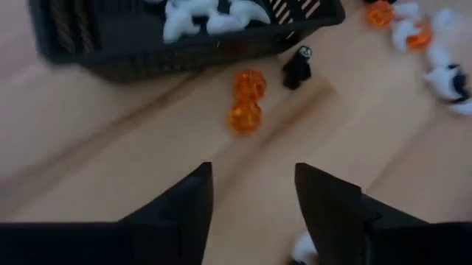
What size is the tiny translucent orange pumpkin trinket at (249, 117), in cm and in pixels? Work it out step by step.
Physical size ≈ 2.2 cm
Edges: (228, 117), (261, 117)
Size in the image = 261 - 228 = 33 px
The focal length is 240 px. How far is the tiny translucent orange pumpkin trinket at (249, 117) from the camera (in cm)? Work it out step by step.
Depth = focal length · physical size / size in the image = 240 · 2.2 / 33 = 16.0 cm
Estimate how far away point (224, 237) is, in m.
0.14
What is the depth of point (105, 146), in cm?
14.2
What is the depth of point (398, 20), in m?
0.22
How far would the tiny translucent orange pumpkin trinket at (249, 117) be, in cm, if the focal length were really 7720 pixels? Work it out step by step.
Depth = focal length · physical size / size in the image = 7720 · 2.2 / 33 = 514.7 cm
